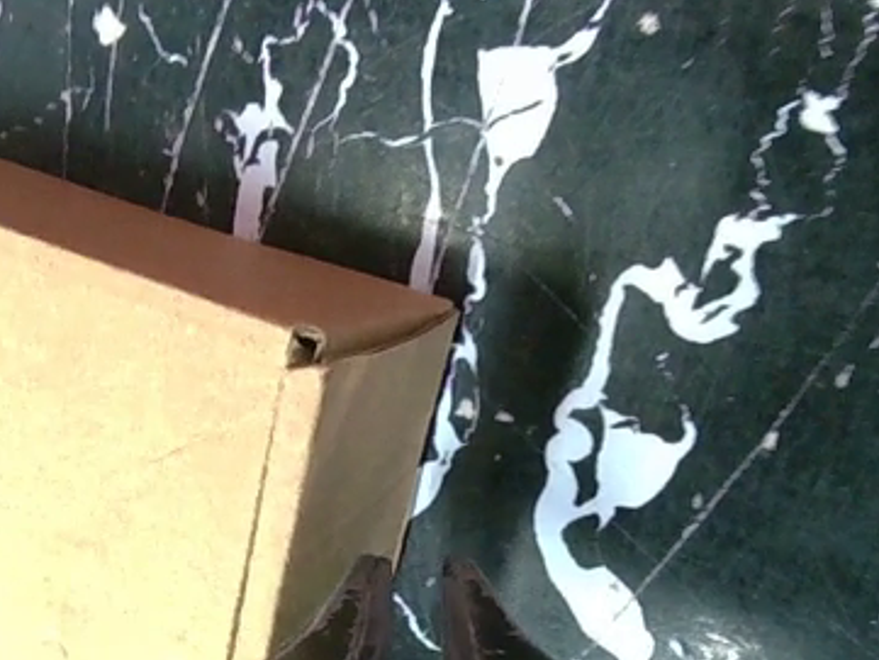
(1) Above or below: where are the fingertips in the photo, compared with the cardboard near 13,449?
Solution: below
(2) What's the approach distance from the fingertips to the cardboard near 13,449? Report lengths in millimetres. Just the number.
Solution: 10
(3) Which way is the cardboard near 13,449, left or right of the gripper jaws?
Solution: left
